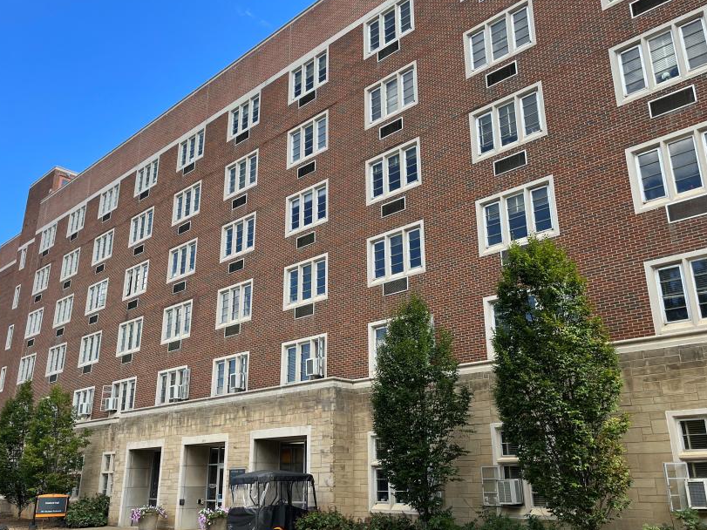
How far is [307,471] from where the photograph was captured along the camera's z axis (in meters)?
21.3

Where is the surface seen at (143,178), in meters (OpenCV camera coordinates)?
(-12.63, -5.22, 40.08)

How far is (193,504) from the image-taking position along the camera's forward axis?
26.7 meters

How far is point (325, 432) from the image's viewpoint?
21.2 meters

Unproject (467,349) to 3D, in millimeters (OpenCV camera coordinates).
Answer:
(3461, 2576, 20304)

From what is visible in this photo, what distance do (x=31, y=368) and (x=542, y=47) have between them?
3882 centimetres

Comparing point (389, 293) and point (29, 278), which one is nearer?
point (389, 293)

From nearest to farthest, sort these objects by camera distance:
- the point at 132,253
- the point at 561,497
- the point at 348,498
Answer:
the point at 561,497 < the point at 348,498 < the point at 132,253

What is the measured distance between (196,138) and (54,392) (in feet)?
49.9

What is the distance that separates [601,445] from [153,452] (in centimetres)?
2289

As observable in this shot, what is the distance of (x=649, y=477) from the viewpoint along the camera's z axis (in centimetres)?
1541

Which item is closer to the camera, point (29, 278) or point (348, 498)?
point (348, 498)

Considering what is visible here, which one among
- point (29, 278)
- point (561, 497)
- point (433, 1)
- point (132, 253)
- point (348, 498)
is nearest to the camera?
point (561, 497)

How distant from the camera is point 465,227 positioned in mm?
21483

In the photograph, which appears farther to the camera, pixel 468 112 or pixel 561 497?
pixel 468 112

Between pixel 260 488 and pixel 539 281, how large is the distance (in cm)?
977

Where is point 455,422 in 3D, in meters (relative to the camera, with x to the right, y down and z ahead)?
(2.75, 4.24, 18.06)

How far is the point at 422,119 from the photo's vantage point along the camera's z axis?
2412 centimetres

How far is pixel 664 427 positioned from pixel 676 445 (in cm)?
45

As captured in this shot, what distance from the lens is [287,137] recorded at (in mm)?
30117

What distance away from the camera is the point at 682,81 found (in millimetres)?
17583

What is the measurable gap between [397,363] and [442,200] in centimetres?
656

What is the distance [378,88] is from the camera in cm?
2657
